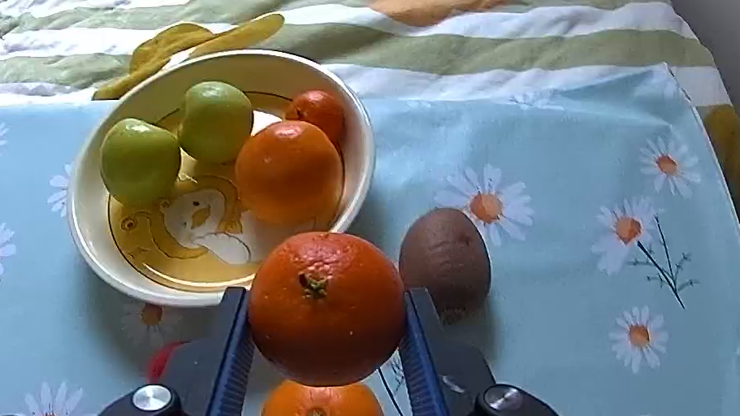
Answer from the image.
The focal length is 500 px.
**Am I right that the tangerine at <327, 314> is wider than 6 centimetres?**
No.

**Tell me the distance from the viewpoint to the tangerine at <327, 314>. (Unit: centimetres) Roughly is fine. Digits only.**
10

